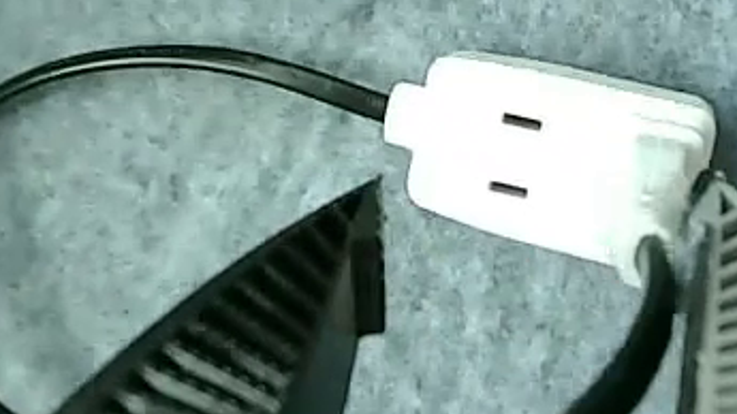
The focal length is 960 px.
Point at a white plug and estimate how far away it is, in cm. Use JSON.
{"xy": [556, 158], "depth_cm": 16.0}
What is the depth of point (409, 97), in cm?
17.3
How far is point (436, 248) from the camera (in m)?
0.189
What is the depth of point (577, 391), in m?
0.185
